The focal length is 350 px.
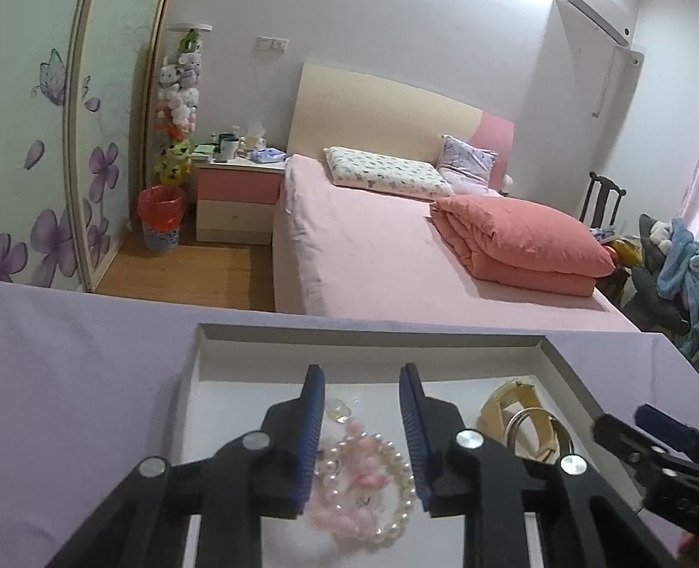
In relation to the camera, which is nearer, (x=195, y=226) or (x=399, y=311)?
(x=399, y=311)

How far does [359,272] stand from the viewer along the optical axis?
101.1 cm

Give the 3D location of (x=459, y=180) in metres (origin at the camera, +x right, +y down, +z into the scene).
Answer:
(0.639, -0.611, 1.913)

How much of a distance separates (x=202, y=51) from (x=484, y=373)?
203.4cm

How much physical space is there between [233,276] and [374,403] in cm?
145.7

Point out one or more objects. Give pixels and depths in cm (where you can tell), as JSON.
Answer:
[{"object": "pink bead bracelet", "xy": [347, 516]}, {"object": "pearl bracelet", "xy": [404, 487]}, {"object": "shallow white box", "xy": [364, 339], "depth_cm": 26.3}]

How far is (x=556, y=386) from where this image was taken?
0.282m

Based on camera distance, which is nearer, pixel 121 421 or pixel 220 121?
pixel 121 421

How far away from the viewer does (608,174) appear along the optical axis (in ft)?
7.501

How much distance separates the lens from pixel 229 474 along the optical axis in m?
0.064

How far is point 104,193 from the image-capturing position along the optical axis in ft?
4.190

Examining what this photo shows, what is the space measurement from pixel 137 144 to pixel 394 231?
1505 millimetres

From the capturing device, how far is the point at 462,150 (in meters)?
1.948

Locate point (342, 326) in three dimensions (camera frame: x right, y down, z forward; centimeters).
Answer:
(-0.5, 3.2, 26.4)

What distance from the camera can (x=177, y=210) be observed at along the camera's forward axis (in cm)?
156.8

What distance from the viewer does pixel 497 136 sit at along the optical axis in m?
2.035

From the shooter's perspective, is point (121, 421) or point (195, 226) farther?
point (195, 226)

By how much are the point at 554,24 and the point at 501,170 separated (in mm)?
1290
